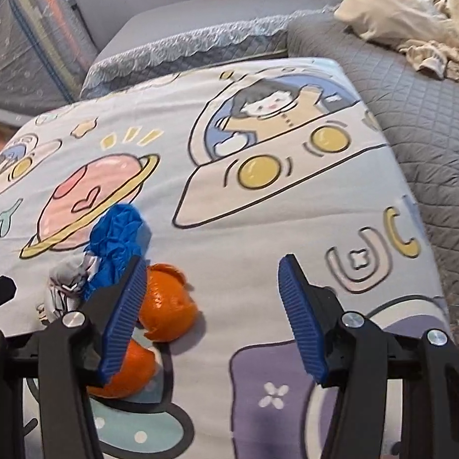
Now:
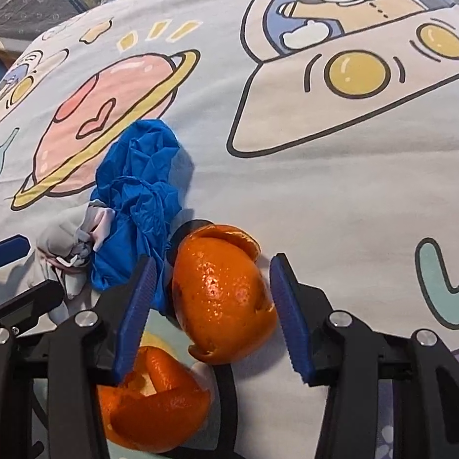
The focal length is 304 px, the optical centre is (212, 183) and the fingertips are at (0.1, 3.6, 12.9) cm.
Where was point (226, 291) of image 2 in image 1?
[165, 300]
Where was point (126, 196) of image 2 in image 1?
[109, 249]
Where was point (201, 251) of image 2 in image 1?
[151, 277]
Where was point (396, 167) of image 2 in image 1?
[274, 230]
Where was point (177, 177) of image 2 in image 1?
[141, 240]
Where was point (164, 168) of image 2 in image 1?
[133, 234]
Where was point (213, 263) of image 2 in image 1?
[158, 283]
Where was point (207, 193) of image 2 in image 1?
[158, 250]
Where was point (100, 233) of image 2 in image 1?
[92, 271]
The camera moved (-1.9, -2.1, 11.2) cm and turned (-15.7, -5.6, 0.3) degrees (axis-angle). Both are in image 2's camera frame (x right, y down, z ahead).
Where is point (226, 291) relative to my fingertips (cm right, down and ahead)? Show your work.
Same point in image 1: (165, 300)
Lens distortion: too large to triangulate
Estimated depth ≈ 11.5 cm
Right of the camera ≈ 0.5 cm
Down from the camera ≈ 4.3 cm
From the fingertips = (right, down, depth) − fingertips = (0.5, 4.3, 11.5) − (0.1, 3.6, 12.9) = (0.4, 0.7, -1.4) cm
Between the fingers? yes
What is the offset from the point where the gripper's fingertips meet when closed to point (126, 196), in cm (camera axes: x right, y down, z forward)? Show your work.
Same point in image 1: (109, 249)
Lens distortion: too large to triangulate
Estimated depth ≈ 16.3 cm
Right of the camera ≈ -4.8 cm
Down from the camera ≈ 0.7 cm
From the fingertips = (right, down, depth) − fingertips = (-4.8, 0.7, 16.3) − (0.1, 3.6, 12.9) = (-4.9, -2.9, 3.4) cm
Between the fingers? no
